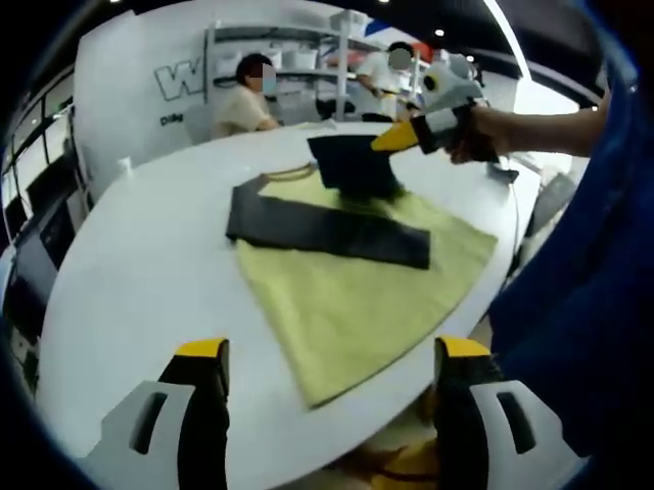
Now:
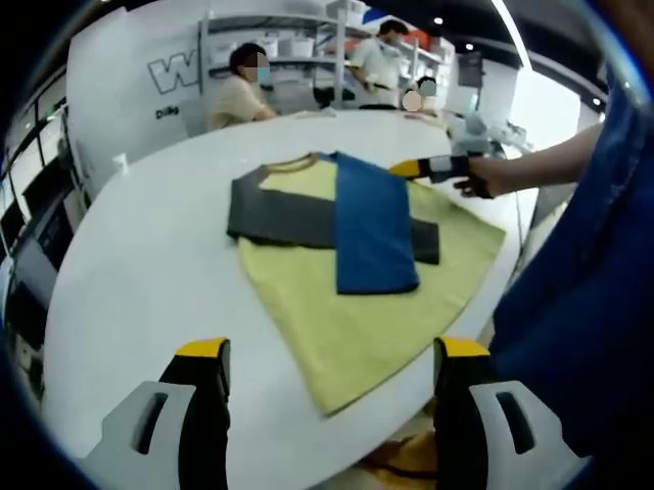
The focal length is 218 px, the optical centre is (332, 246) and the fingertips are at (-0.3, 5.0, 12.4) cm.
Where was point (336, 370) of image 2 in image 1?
[323, 365]
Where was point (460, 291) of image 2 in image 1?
[449, 294]
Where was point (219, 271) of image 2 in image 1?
[217, 271]
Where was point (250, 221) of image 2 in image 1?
[249, 224]
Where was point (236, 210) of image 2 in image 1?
[236, 215]
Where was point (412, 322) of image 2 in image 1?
[400, 322]
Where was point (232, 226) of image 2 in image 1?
[231, 228]
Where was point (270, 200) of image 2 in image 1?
[268, 206]
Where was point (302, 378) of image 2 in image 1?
[292, 373]
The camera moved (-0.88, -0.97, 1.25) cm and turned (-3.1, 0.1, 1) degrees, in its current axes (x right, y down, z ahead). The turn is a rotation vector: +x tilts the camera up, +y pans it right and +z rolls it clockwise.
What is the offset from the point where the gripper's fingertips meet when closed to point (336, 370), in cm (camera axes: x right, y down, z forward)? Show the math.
Match in image 1: (323, 365)
Lens distortion: too large to triangulate
Estimated depth ≈ 15.8 cm
Right of the camera ≈ 0.3 cm
Down from the camera ≈ 10.1 cm
From the fingertips = (right, down, depth) - fingertips = (0.3, 10.1, 15.8) - (-0.3, 5.0, 12.4) = (0.6, 5.1, 3.4) cm
Would the fingertips close on that exact spot? no
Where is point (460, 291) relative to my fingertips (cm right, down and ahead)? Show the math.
Match in image 1: (449, 294)
Lens distortion: too large to triangulate
Estimated depth ≈ 21.8 cm
Right of the camera ≈ 14.9 cm
Down from the camera ≈ 5.2 cm
From the fingertips = (right, down, depth) - fingertips = (14.9, 5.2, 21.8) - (-0.3, 5.0, 12.4) = (15.2, 0.2, 9.4) cm
Would the fingertips close on that exact spot? no
